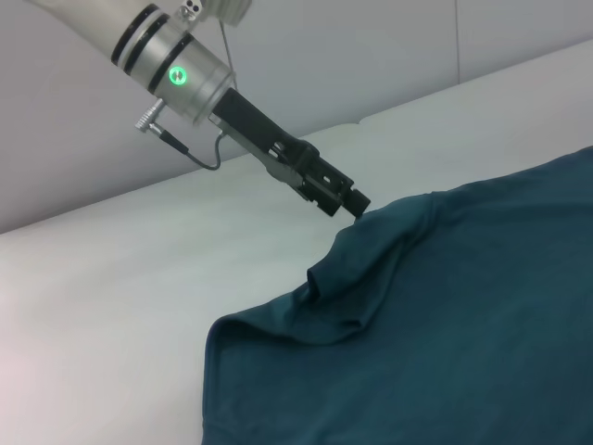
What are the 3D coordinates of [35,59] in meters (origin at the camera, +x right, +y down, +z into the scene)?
(-0.319, -0.196, 0.678)

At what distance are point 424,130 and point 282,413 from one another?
528mm

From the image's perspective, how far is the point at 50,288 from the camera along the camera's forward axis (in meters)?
0.585

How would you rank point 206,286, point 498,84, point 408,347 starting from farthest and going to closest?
point 498,84 → point 206,286 → point 408,347

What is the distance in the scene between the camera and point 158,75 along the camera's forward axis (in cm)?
39.7

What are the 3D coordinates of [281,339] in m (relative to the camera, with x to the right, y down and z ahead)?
(-0.016, 0.089, 0.434)

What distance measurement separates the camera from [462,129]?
77.0 cm

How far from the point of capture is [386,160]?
724mm

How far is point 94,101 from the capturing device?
2.389 ft

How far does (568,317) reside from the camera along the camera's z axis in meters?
0.397

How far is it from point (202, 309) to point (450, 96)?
58.6cm

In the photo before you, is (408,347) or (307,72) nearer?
(408,347)

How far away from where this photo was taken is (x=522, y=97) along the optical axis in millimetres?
837

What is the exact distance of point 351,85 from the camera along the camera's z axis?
2.835 feet

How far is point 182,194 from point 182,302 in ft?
0.856

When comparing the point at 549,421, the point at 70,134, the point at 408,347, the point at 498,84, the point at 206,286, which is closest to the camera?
the point at 549,421

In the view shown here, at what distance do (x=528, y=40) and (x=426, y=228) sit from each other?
598mm

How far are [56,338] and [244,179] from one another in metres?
0.330

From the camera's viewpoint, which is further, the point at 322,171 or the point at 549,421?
the point at 322,171

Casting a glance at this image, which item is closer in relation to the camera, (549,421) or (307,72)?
(549,421)

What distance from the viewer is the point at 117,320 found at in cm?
51.2

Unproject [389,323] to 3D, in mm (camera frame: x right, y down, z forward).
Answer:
(66, 75, 427)

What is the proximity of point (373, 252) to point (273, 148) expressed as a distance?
13.2cm
